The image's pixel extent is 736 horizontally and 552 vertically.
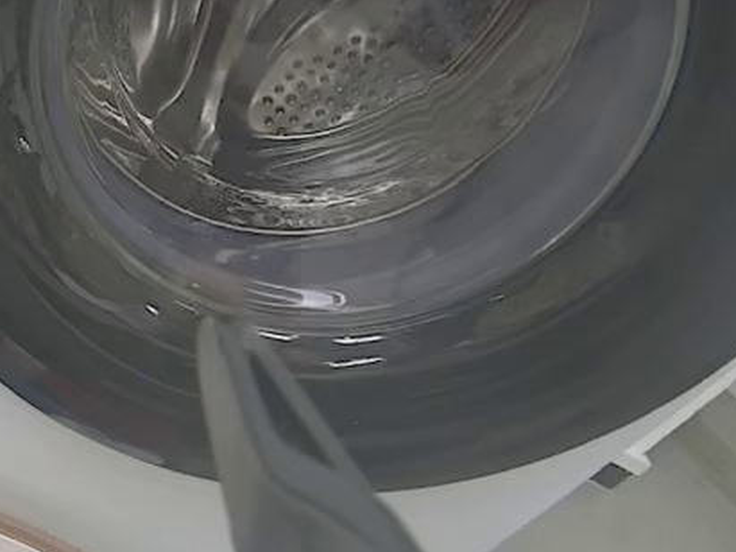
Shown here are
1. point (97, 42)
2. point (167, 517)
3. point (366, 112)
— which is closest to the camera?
point (97, 42)

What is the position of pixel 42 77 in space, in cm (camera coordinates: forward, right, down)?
(43.9, -16.6, -10.6)

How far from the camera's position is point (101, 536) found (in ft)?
2.035

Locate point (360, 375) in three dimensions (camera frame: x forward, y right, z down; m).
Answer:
(0.522, -0.006, 0.056)

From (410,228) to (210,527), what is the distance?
25.3cm

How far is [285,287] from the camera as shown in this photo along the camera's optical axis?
1.798 ft

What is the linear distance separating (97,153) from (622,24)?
27.1 cm

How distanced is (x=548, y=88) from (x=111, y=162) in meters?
0.235

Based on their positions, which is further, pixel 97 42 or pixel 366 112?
pixel 366 112

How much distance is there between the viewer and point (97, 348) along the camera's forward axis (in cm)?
48.3

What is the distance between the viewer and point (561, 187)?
0.528 metres

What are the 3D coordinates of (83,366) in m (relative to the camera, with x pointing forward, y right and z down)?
(0.484, -0.158, 0.052)

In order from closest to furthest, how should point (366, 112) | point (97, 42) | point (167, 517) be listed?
point (97, 42) → point (366, 112) → point (167, 517)

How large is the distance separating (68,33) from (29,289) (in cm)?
14.1

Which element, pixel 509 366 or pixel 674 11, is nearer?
pixel 674 11

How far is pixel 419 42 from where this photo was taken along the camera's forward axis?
500mm

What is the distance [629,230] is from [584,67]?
3.35 inches

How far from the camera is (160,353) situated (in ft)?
1.620

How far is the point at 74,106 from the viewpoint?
0.463m

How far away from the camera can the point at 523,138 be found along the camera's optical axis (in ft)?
1.745

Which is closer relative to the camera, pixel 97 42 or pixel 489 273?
pixel 97 42

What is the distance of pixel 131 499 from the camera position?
1.967ft

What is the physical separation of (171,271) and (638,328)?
24.7 centimetres
